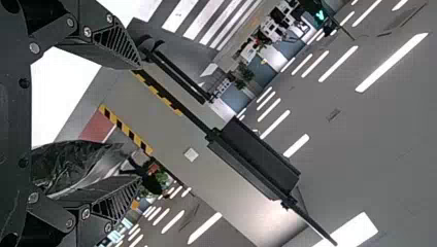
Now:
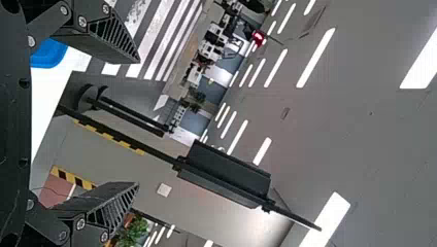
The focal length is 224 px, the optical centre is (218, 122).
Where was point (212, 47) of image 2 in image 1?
[275, 26]
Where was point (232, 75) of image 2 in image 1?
[287, 60]
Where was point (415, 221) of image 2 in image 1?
out of view
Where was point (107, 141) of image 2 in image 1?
[152, 94]
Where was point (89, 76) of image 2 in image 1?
[149, 27]
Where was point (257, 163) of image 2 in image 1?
[288, 156]
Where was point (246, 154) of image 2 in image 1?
[279, 145]
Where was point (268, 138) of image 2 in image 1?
[306, 135]
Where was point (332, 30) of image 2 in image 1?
[423, 35]
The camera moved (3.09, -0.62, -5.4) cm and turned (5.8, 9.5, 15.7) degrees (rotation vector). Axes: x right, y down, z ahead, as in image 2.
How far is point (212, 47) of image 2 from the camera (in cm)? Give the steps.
In image 1: (275, 26)
Lens distortion: small
Without the rotation = (275, 26) rotated by (-5.8, -9.5, -15.7) degrees = (212, 47)
Disparity in x = 212 - 212 = 0 px, too small to triangulate
Estimated depth ≈ 905.1 cm
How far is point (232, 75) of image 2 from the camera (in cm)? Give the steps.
In image 1: (287, 60)
Lens distortion: small
Without the rotation = (287, 60) rotated by (-5.8, -9.5, -15.7) degrees = (232, 75)
Disparity in x = 232 - 232 = 0 px, too small to triangulate
Estimated depth ≈ 1266.6 cm
